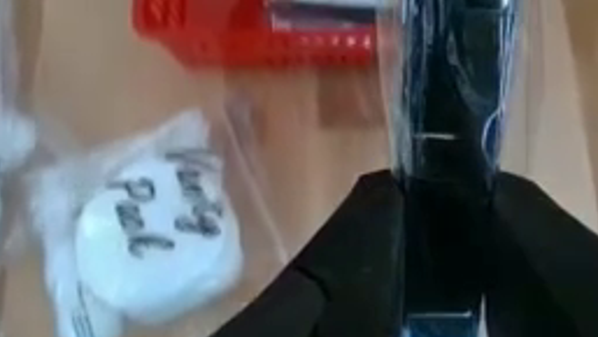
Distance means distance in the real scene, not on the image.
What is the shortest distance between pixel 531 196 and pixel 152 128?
275 millimetres

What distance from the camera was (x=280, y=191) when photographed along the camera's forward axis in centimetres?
34.8

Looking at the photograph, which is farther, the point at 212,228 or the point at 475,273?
the point at 212,228

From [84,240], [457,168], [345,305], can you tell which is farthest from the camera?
[84,240]

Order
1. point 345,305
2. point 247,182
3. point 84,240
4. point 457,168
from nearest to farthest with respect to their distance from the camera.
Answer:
point 345,305
point 457,168
point 84,240
point 247,182

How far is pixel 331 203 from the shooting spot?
0.35m

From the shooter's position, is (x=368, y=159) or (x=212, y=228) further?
(x=368, y=159)

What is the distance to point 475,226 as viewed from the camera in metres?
0.10

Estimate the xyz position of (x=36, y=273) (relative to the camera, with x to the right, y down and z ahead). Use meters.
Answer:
(-0.108, 0.042, 0.333)

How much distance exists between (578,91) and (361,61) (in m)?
0.11

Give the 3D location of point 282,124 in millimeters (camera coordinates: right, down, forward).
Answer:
(-7, -21, 357)

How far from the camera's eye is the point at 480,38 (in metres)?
0.09

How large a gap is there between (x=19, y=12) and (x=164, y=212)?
13.1cm

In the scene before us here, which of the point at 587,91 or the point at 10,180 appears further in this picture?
the point at 587,91

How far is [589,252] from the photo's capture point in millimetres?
78

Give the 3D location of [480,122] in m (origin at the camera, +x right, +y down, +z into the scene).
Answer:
(0.022, -0.006, 0.091)

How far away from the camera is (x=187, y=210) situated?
32.1 centimetres

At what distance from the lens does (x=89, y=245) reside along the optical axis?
0.31 meters

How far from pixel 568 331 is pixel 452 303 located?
31 millimetres

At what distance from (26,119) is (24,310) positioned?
0.08 m

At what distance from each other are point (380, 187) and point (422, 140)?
0.41 inches

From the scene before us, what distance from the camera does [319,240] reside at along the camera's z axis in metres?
0.09

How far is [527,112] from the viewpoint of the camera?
1.195ft
